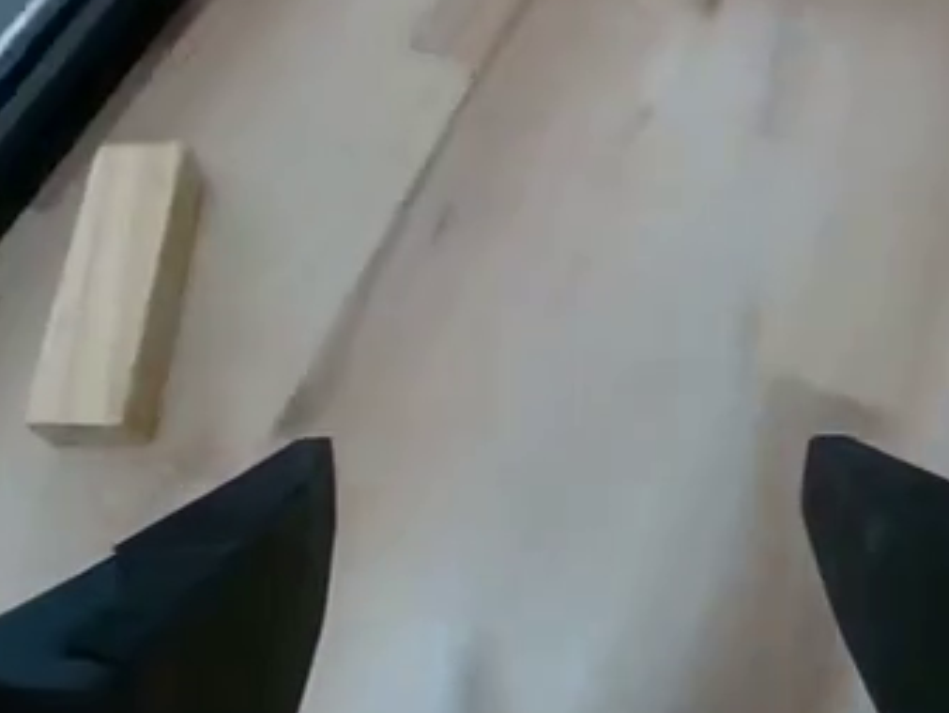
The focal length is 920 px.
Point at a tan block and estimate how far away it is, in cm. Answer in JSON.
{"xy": [116, 291], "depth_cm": 21.6}
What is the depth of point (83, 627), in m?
0.063
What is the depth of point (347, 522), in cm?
20.1
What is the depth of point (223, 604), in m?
0.073
